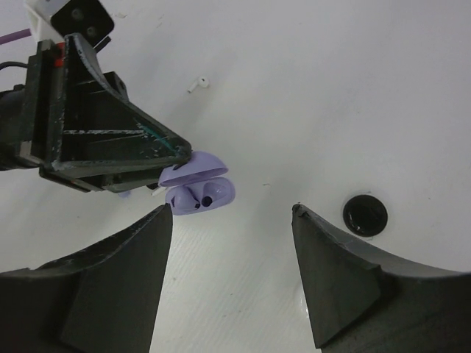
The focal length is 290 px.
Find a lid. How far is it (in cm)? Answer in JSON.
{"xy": [204, 165], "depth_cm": 18.1}
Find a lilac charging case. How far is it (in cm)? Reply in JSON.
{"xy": [215, 193], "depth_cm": 19.5}
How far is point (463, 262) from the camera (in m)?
0.322
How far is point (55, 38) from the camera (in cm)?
21.8
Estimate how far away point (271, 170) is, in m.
0.365
